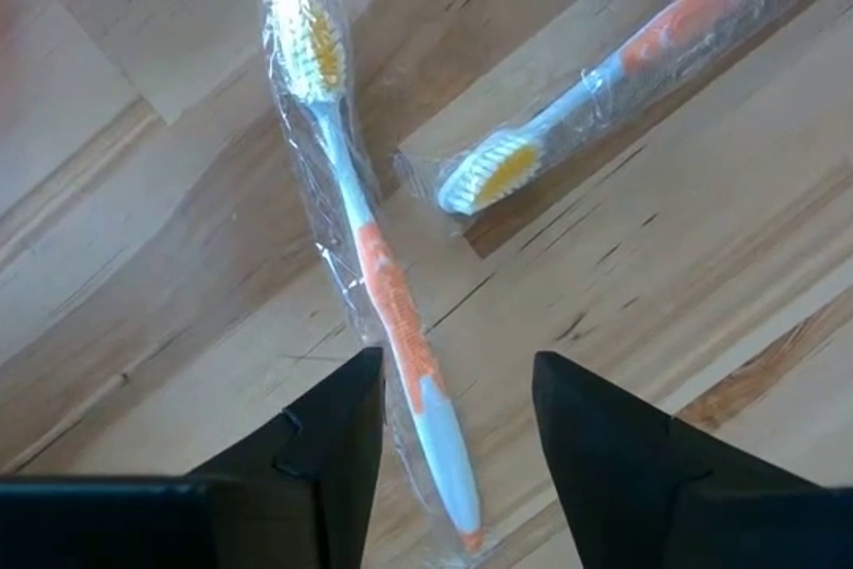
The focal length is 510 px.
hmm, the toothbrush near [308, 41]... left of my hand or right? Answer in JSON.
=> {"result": "left"}
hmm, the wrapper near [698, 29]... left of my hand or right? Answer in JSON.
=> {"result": "right"}
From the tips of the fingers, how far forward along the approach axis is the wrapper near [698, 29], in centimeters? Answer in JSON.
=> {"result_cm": 7.8}
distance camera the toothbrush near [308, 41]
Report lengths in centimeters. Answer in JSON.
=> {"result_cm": 13.0}
